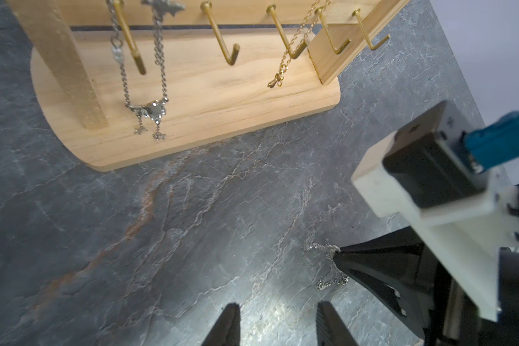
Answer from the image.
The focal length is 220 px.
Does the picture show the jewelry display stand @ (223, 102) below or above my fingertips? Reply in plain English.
The jewelry display stand @ (223, 102) appears above the fingertips in the picture.
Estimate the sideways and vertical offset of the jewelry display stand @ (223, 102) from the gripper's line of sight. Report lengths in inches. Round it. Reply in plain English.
Jog 2 in left and 3 in up.
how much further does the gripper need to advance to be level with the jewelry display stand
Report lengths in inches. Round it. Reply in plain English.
That'd be 5 in.
